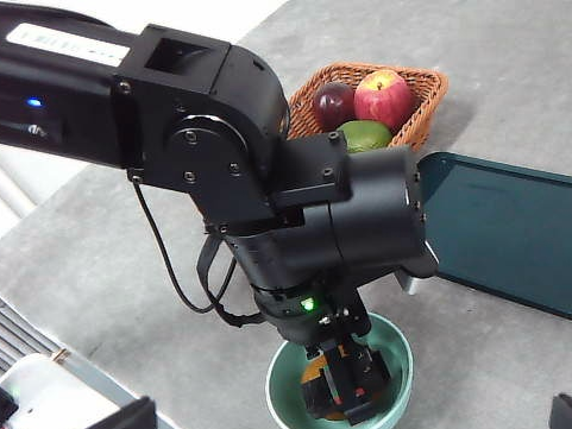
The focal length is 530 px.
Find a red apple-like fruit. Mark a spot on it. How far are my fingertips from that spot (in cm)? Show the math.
Where the fingertips would meet: at (357, 412), depth ≈ 12.3 cm
Red apple-like fruit: at (384, 100), depth ≈ 61.3 cm
Ahead = object depth − fingertip depth = 61.3 − 12.3 = 49.0 cm
Right of the fingertips ≈ 3.5 cm
Down from the fingertips ≈ -23.9 cm
Straight-line distance = √(ahead² + right² + down²) = √(49.0² + 3.5² + (-23.9)²) = 54.6 cm
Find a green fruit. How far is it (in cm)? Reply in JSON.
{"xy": [365, 136], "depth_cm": 59.8}
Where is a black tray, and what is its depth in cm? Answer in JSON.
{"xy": [564, 246], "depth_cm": 50.4}
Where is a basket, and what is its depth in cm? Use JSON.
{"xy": [429, 83], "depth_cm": 63.4}
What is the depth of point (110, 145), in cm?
24.9
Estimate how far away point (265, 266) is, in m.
0.308
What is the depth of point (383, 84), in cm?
61.9
